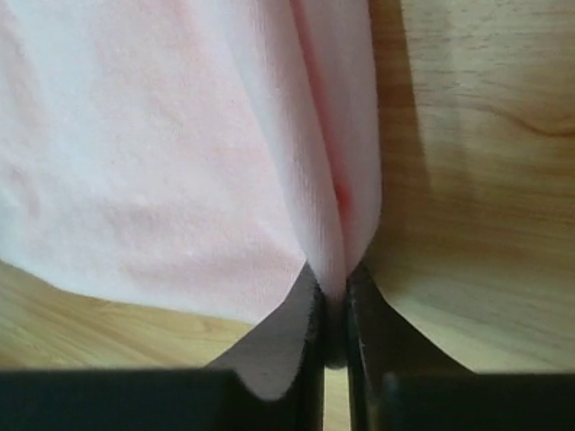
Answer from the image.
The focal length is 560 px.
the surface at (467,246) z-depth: 123mm
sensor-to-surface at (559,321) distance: 117mm
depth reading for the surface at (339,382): 179mm
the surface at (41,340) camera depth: 348mm
